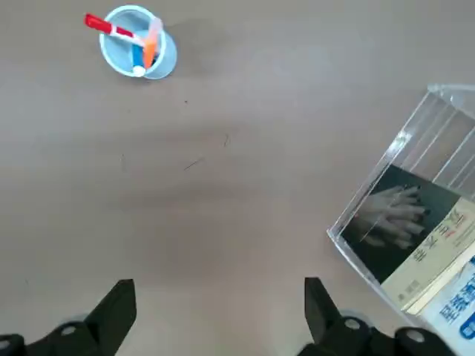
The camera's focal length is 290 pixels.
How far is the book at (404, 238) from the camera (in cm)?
40.9
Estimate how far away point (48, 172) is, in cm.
54.4
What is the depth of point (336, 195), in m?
0.540
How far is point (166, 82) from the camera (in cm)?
49.5
